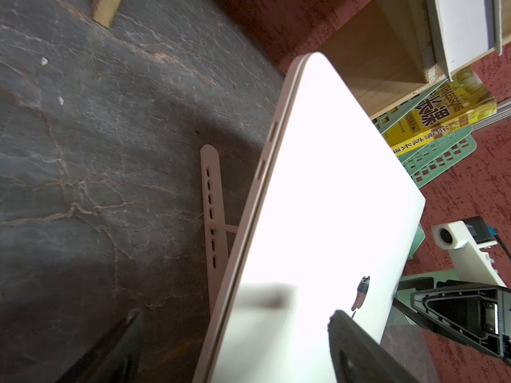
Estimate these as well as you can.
[request] how far from the white stand located at (216, 228) are the gripper tips right now
Roughly is fine.
[reply] 115 millimetres away.
